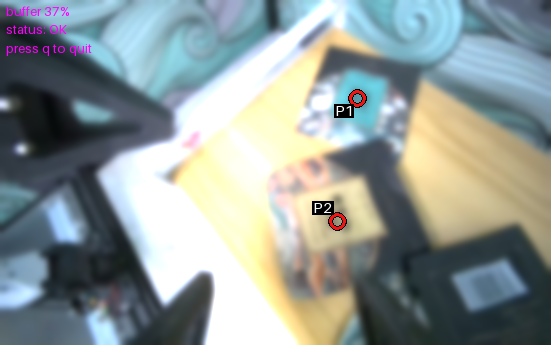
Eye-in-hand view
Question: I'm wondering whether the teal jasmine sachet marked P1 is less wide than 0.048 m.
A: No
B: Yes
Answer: A

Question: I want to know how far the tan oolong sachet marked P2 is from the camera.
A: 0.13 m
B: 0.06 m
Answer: A

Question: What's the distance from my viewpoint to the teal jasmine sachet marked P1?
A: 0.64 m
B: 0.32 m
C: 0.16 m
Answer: C

